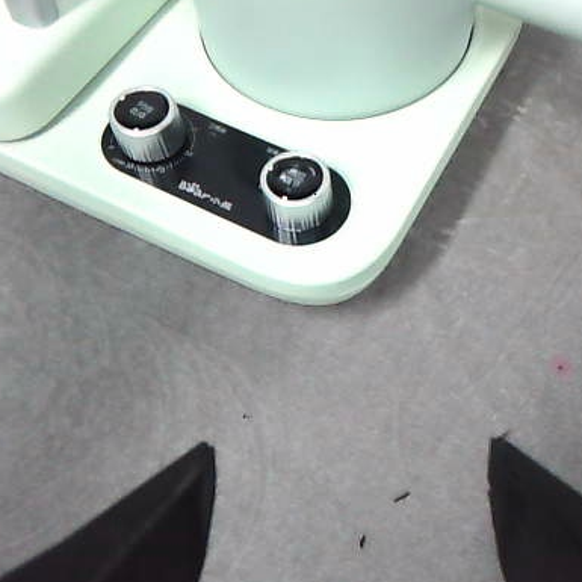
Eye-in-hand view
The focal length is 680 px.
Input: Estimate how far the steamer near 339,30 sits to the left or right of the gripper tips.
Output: left: 0.5 cm
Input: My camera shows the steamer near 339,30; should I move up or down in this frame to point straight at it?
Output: up
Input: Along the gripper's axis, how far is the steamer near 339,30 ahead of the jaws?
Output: about 22.5 cm
